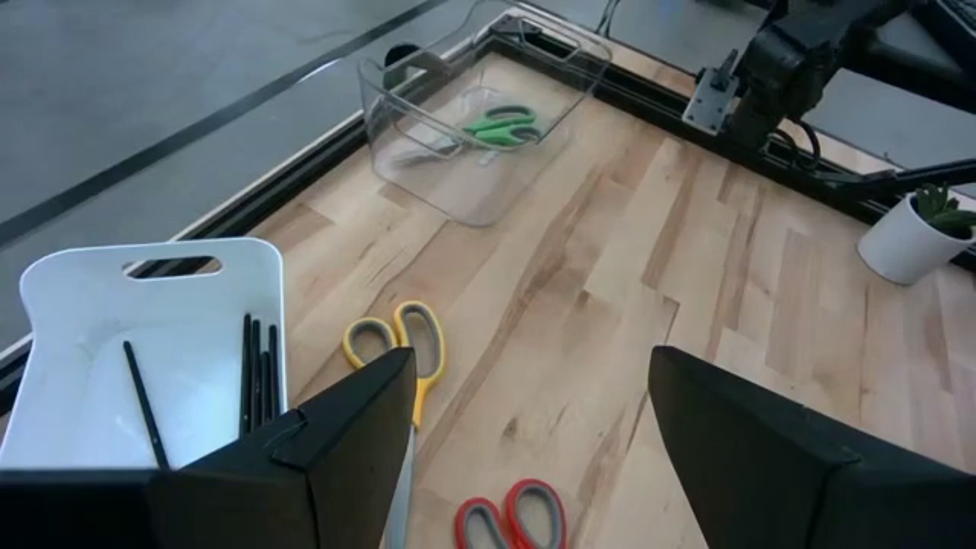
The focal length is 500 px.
As the image shows it, is the red-handled scissors located at (473, 505) left or right of the thin dark paintbrush located at (127, 345)?
1. right 2. left
Answer: 1
Holding the yellow scissors located at (391, 336) in place, does the gripper have to shift left to align with it horizontally?
1. Yes 2. No
Answer: 1
Using the yellow scissors located at (391, 336) as the origin, is the red-handled scissors located at (473, 505) up or down along the image's vertical axis?
1. down 2. up
Answer: 1
Which way, up or down in the image, would the thin dark paintbrush located at (127, 345) have to slide to end up at the red-handled scissors located at (473, 505)?
1. down 2. up
Answer: 1
